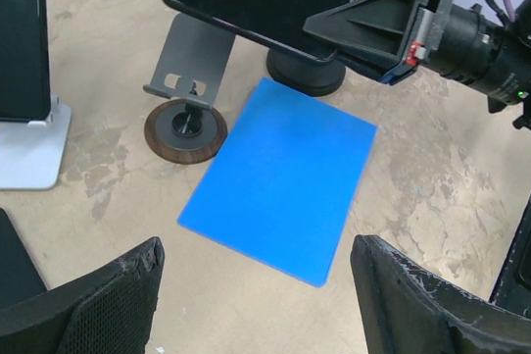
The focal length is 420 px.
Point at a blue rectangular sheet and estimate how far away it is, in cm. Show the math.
Pixel: (268, 204)
Opposite edges: (220, 150), (349, 207)
Size in the image = √((349 - 220)² + (207 - 150)²) = 141 px
Actual size ≈ 16.0 cm
Depth = focal length · actual size / size in the image = 420 · 16.0 / 141 = 47.7 cm
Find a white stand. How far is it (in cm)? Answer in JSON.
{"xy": [29, 143], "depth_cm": 43.0}
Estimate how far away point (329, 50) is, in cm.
34.4
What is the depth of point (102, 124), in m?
0.472
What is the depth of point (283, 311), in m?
0.397
